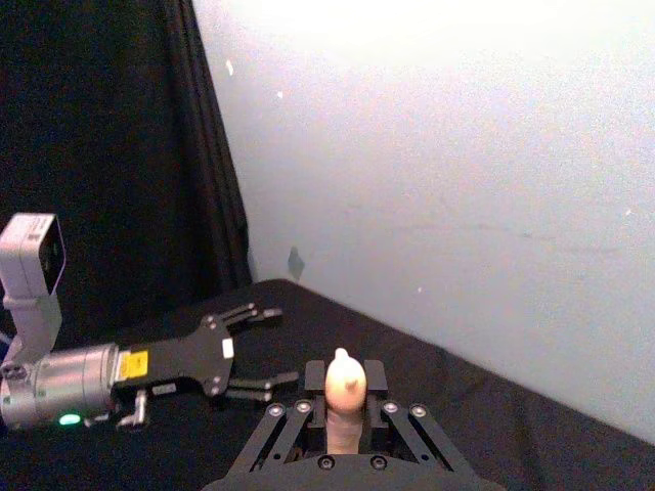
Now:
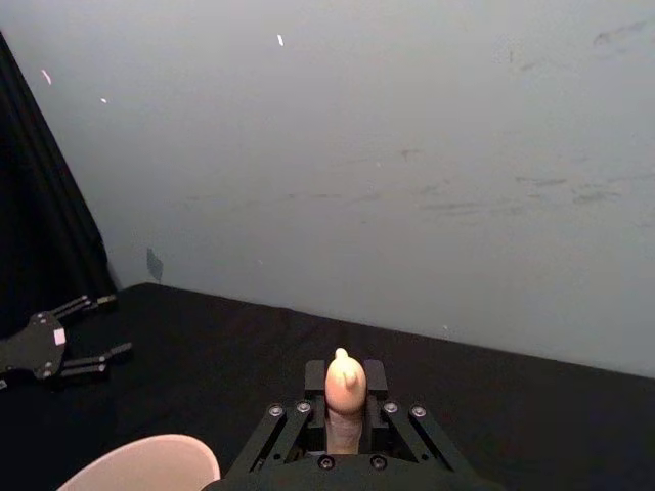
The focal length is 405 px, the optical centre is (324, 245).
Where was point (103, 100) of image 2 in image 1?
[279, 95]
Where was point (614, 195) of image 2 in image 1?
out of view
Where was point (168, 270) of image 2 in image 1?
[308, 272]
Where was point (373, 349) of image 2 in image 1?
[563, 436]
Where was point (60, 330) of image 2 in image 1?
[229, 341]
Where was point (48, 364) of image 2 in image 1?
[217, 379]
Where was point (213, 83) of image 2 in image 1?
[409, 87]
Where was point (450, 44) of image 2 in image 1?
out of view
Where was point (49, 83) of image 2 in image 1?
[230, 73]
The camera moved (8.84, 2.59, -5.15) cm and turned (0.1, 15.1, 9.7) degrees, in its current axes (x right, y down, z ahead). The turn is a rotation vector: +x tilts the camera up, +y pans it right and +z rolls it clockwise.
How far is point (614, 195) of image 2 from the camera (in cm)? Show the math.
In image 1: out of view, so can't triangulate
Estimated depth ≈ 32.0 cm
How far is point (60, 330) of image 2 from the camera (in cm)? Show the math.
In image 1: (229, 341)
Lens distortion: small
Corrected for the turn = (229, 341) rotated by (-0.1, -15.1, -9.7) degrees = (127, 377)
Parallax in x = 127 − 60 = 67 px
Pixels from centre = 127 − 324 = -197 px
Depth = (focal length × move right − pixels from centre × move ahead) / parallax = (405 × 8.84 − (-197) × (-5.15)) / 67 = (3580.2 − 1014.55) / 67 = 2565.65 / 67 = 38.3 cm
